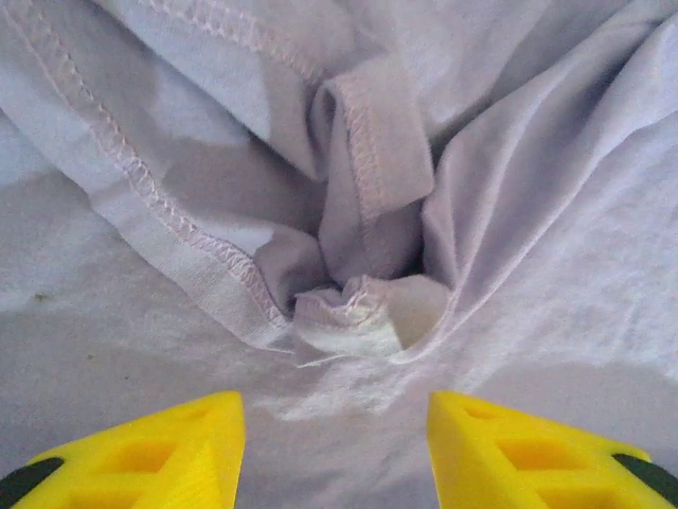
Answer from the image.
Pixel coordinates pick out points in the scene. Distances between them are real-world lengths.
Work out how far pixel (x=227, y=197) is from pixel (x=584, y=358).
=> That's roughly 18.0 centimeters.
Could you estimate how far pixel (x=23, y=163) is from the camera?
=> Close to 10.7 centimeters.
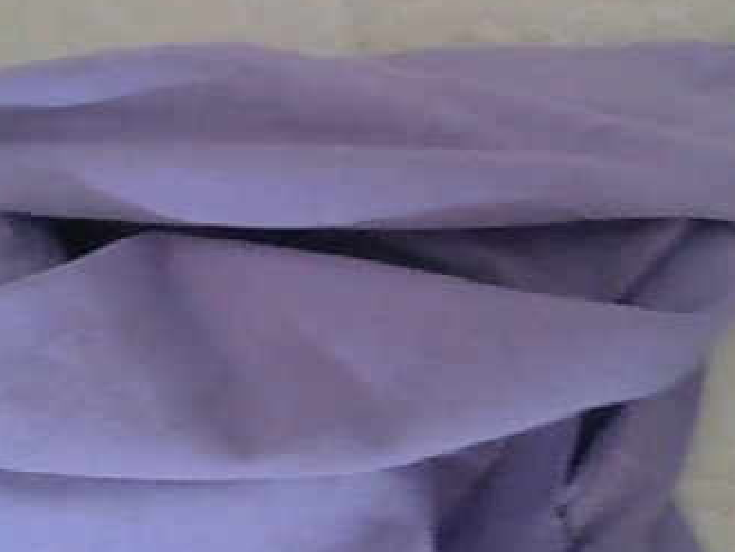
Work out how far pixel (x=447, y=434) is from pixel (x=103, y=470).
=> That's roughly 6.6 centimeters.
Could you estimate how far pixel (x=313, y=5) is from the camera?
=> Close to 26.0 centimeters.
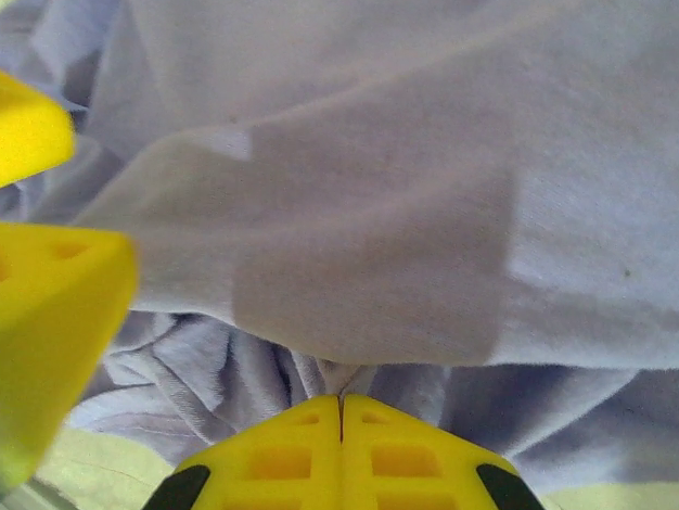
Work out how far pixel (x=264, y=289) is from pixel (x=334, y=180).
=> That's roughly 3.4 centimeters.
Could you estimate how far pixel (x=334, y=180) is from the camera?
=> Close to 11.0 centimeters.
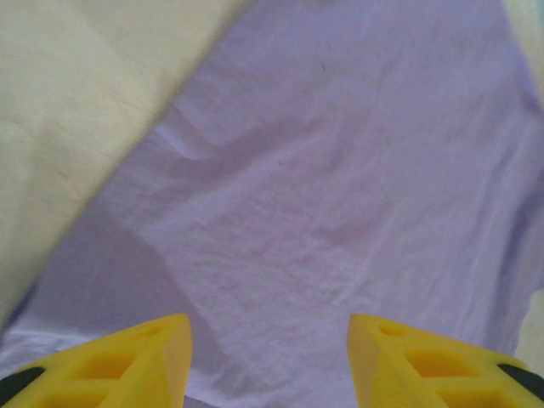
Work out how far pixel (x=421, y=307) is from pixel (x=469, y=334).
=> That's roughly 13.7 centimeters.
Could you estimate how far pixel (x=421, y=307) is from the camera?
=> Close to 35.0 centimeters.
